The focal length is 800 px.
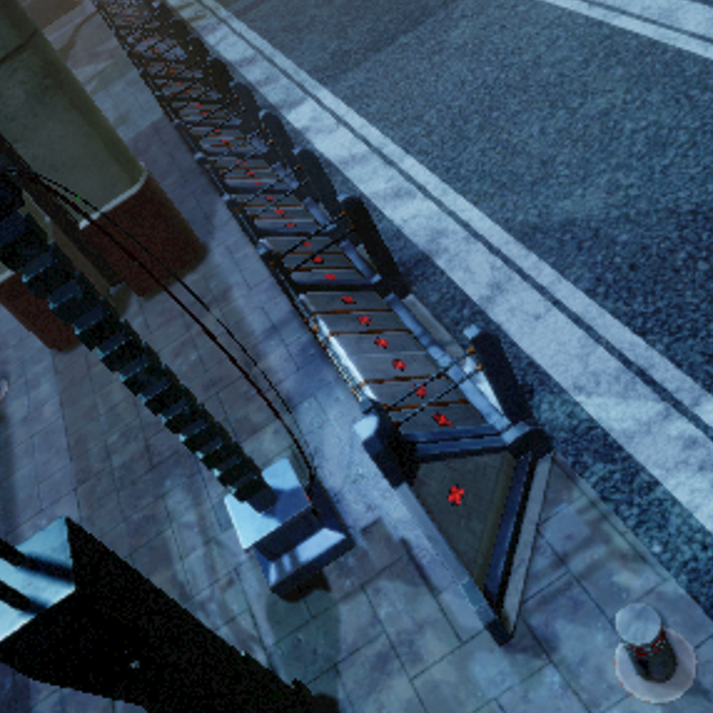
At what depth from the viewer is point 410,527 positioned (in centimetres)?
589

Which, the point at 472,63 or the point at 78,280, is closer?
the point at 78,280

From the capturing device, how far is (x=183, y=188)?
1140 cm

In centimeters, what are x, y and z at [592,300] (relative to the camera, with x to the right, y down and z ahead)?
(196, -45, 661)

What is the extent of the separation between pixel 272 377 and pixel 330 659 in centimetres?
303

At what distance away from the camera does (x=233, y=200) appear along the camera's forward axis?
25.4ft

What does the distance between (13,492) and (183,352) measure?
2256 mm

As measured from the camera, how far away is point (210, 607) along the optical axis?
6.20 m

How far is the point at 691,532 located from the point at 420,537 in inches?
73.3

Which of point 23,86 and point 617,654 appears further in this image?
point 23,86

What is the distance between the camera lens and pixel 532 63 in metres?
9.55

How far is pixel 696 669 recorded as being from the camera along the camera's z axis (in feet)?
14.4

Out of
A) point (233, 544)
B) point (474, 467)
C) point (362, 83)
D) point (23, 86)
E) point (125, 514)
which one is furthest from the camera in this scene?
point (362, 83)

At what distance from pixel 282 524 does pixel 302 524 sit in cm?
20

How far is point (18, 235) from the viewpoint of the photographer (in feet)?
13.5

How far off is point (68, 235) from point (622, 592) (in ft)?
24.4

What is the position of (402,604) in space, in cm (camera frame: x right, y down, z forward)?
(32, 173, 548)

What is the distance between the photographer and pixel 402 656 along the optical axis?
17.1 ft

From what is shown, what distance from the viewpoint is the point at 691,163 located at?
720cm

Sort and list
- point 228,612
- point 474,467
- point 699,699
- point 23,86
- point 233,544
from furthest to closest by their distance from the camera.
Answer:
point 23,86
point 233,544
point 228,612
point 474,467
point 699,699

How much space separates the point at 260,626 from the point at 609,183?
16.5 ft

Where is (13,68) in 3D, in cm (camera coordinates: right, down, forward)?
(-333, -278, 790)

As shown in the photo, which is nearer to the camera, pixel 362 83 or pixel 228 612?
pixel 228 612
